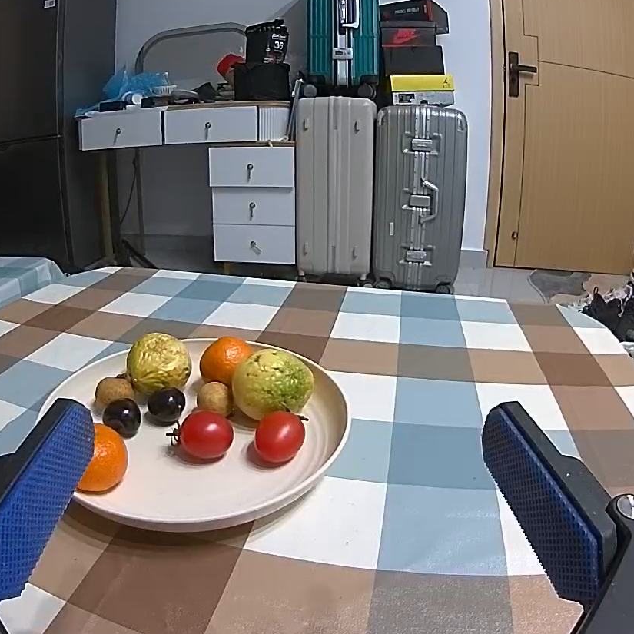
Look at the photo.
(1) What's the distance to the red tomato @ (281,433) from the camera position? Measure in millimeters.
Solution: 262 mm.
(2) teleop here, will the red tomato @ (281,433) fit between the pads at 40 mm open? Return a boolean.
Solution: True
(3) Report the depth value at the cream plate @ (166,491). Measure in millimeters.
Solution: 239 mm.
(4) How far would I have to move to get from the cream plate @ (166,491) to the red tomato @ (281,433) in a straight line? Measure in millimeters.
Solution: 75 mm.
